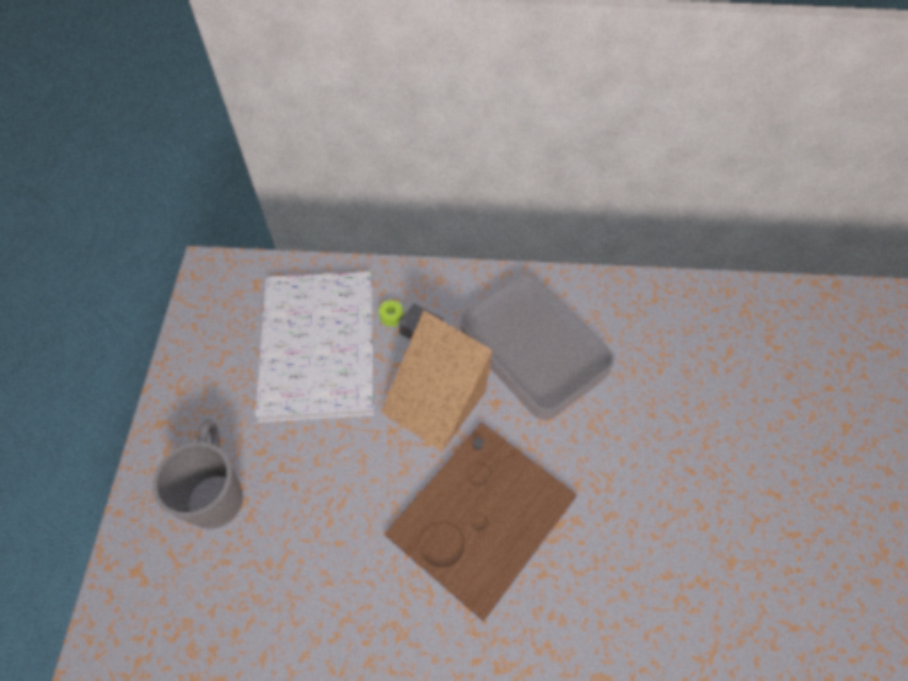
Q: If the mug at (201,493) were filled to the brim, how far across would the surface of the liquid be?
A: 6.9 centimeters
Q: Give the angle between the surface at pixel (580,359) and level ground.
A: 0°
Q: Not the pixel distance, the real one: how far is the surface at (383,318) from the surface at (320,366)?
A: 10.2 centimeters
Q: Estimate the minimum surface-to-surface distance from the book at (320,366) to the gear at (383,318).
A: 0.9 centimeters
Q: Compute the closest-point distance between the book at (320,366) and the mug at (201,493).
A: 4.4 centimeters
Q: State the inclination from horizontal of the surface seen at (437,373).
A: 47°
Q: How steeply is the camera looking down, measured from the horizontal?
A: 60°
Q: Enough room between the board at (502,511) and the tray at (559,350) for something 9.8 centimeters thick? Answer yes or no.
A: no
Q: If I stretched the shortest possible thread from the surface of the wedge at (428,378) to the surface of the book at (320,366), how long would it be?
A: 0.7 centimeters
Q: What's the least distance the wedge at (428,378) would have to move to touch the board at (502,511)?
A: 1.3 centimeters
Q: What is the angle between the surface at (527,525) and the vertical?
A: 90°
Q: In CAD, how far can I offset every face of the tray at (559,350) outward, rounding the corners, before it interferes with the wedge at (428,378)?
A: 2.4 centimeters
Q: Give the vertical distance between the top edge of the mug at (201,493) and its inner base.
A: 7.5 centimeters
